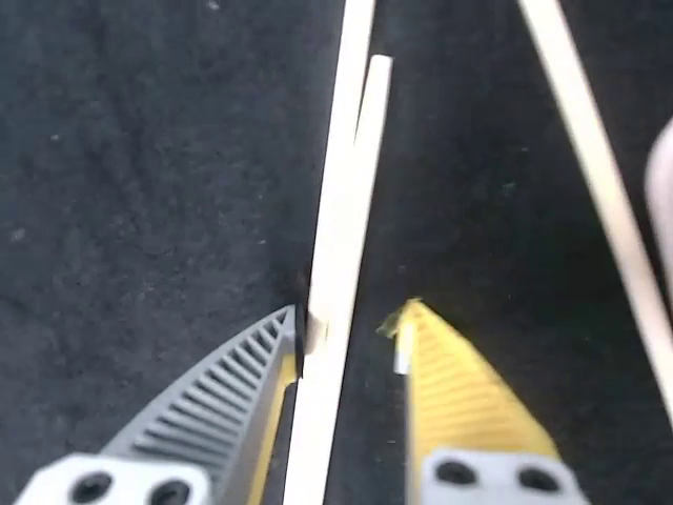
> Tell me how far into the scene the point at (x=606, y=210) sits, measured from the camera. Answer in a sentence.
The distance from the camera to the point at (x=606, y=210) is 10.5 centimeters.
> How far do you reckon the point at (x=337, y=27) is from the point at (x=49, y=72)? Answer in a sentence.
The segment joining the point at (x=337, y=27) and the point at (x=49, y=72) has a length of 6.3 centimeters.
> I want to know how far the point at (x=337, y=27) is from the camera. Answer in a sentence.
The camera is separated from the point at (x=337, y=27) by 9.8 centimeters.
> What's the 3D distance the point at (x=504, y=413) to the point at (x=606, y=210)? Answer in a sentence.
The distance separating the point at (x=504, y=413) and the point at (x=606, y=210) is roughly 5.0 centimeters.
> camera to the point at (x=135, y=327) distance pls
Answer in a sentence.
The z-distance from the camera to the point at (x=135, y=327) is 12.2 centimeters.
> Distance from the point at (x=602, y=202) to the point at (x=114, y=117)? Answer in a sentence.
As the crow flies, the point at (x=114, y=117) to the point at (x=602, y=202) is 10.9 centimeters.
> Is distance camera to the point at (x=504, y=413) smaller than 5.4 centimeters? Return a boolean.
False
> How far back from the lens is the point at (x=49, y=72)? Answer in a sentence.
From the lens, the point at (x=49, y=72) is about 10.5 centimeters away.
